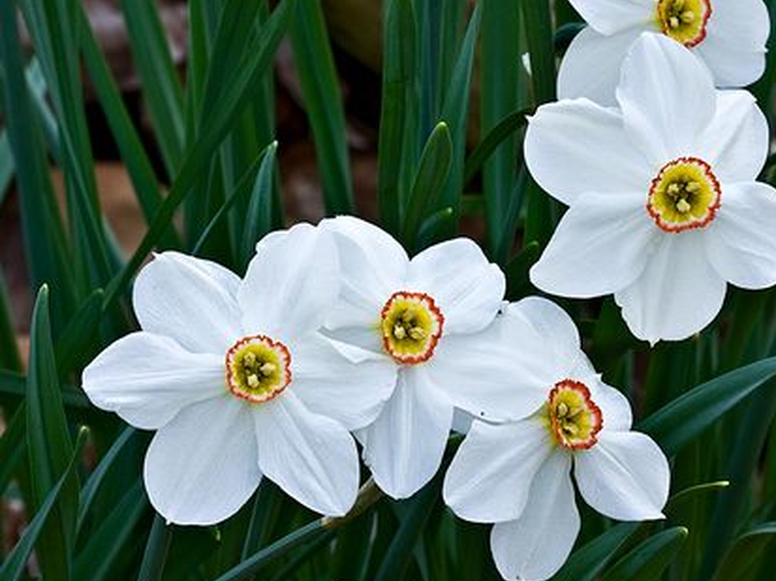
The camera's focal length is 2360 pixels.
The real-world distance between the spot at [433, 361] and the white petal at [153, 378] is approximately 56 mm.
From the look of it, the white petal at [153, 378] is 468 mm from the camera.
The distance from the camera to the spot at [589, 128] is 472 mm.
